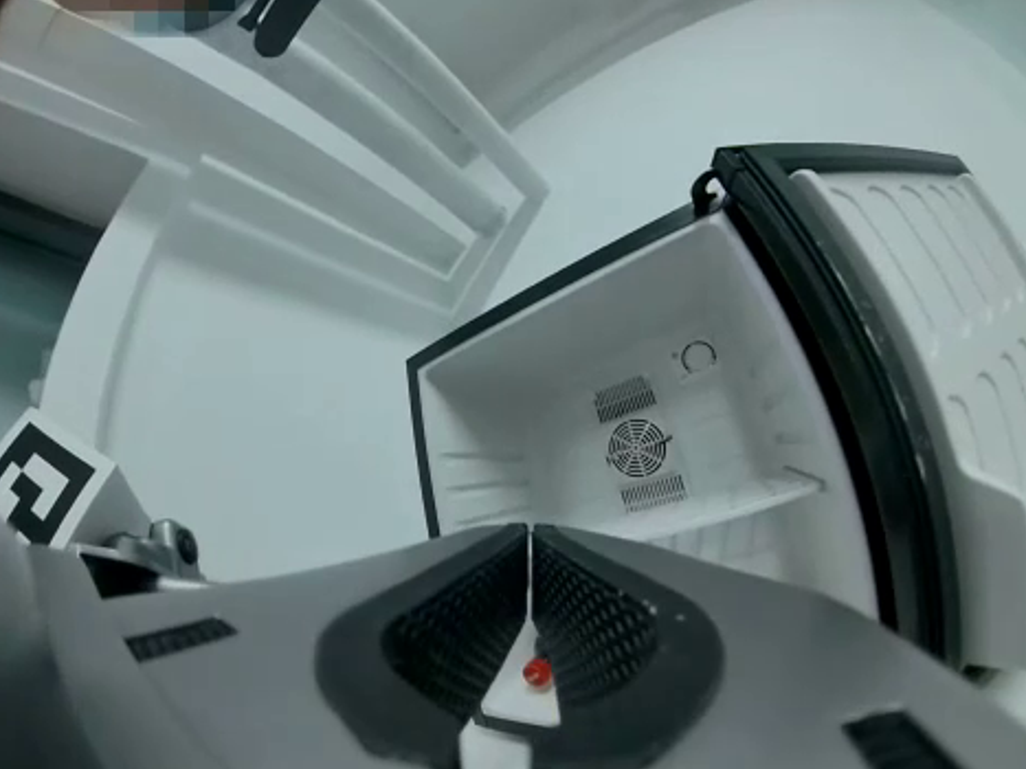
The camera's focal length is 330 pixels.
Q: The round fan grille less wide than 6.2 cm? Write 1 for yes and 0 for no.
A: 0
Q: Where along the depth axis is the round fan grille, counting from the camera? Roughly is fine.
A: 44 cm.
